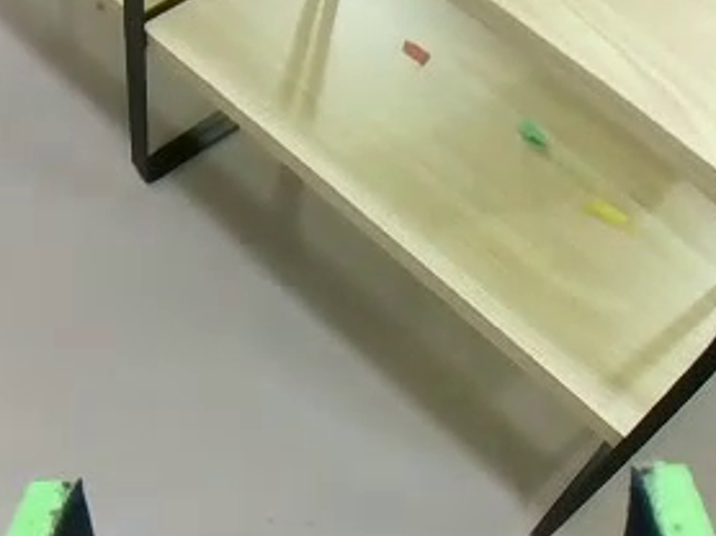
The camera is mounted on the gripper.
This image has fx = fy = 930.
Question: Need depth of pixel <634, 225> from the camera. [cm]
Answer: 54.3

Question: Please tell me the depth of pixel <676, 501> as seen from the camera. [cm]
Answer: 12.1

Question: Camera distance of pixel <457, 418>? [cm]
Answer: 63.7

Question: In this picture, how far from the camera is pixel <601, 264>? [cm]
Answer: 52.4

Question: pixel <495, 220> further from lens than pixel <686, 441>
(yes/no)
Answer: no

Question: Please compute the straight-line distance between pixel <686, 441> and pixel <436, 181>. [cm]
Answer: 28.7

